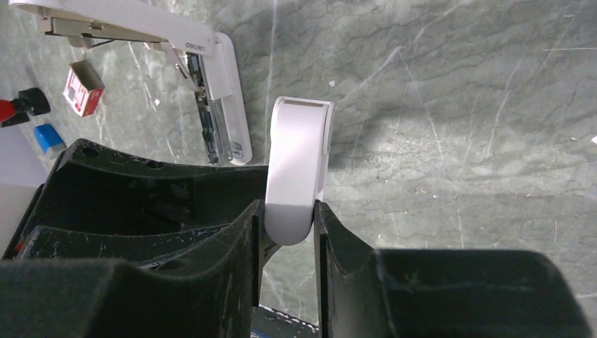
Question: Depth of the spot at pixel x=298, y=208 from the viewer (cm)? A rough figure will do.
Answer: 14 centimetres.

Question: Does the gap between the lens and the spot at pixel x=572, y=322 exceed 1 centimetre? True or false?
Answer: True.

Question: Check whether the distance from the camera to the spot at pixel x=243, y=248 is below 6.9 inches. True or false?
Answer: True.

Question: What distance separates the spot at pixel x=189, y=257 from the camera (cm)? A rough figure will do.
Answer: 8 centimetres.

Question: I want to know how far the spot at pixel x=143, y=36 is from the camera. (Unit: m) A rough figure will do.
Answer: 0.17 metres.

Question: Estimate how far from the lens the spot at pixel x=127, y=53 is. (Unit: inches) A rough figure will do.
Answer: 12 inches.

